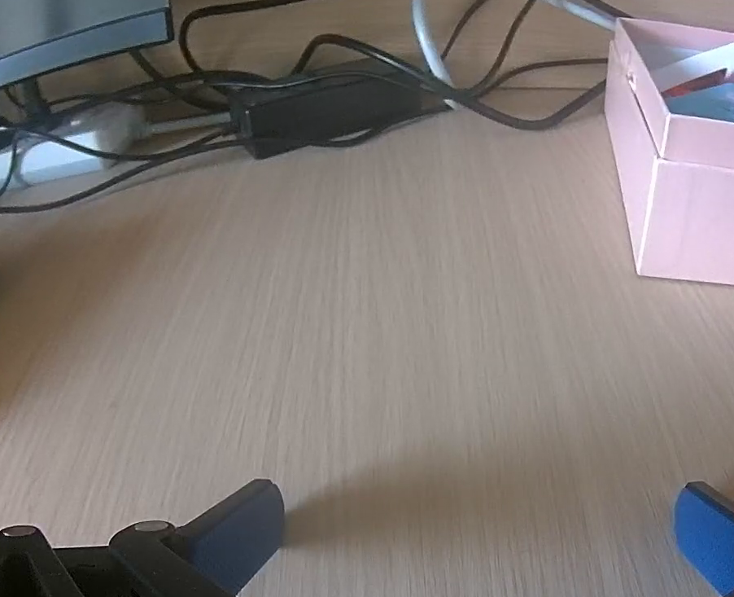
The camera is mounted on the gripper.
Which would the camera see as farther away: the spot at pixel 477,365 or the spot at pixel 465,186? Answer: the spot at pixel 465,186
hey which is further back, the spot at pixel 431,288 or the spot at pixel 64,247 Answer: the spot at pixel 64,247
Work out how far the spot at pixel 431,288 is from the spot at pixel 465,186. (in meters) Answer: roughly 0.086 meters
